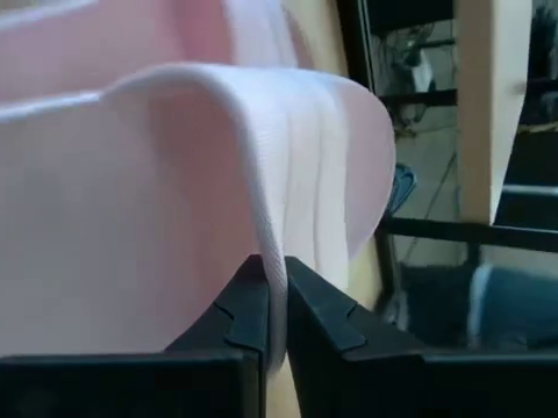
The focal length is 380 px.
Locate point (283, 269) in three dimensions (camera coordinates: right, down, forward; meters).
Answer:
(0.001, 0.014, 0.090)

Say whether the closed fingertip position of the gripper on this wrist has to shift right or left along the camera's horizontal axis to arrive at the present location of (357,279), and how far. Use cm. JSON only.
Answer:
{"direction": "right", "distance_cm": 9.0}

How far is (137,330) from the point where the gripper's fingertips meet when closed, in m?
0.113

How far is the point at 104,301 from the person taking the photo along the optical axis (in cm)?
17.6

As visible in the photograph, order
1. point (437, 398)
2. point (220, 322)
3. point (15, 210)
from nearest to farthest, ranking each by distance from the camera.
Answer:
point (437, 398) < point (220, 322) < point (15, 210)

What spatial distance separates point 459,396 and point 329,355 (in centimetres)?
3.1

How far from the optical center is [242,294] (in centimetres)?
7.8

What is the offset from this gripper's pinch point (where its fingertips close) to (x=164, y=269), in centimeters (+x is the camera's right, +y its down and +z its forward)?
(-6.1, 1.3, 8.4)

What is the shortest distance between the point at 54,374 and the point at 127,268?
0.530 ft

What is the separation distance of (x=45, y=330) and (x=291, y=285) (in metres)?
0.133

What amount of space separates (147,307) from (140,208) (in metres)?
0.051

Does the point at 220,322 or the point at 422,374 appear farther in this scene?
the point at 220,322

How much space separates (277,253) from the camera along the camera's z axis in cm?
9.2

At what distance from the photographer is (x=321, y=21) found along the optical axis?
330 millimetres

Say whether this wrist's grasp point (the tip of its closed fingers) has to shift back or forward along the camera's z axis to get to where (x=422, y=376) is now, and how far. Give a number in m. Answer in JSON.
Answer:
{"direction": "back", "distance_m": 0.069}

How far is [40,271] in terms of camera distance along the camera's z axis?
0.156 m

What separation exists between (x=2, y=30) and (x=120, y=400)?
162 mm

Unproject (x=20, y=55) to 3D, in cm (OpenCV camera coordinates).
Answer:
(-10.4, -6.2, 14.2)

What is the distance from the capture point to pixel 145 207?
18.6 centimetres

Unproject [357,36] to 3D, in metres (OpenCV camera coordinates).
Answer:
(0.075, -0.167, 0.370)

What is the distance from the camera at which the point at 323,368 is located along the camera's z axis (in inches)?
2.74

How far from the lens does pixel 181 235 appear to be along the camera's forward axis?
19.6cm

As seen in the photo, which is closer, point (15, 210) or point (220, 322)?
point (220, 322)

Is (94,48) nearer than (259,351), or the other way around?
(259,351)

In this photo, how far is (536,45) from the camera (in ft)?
9.467

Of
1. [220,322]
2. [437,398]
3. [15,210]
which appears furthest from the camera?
[15,210]
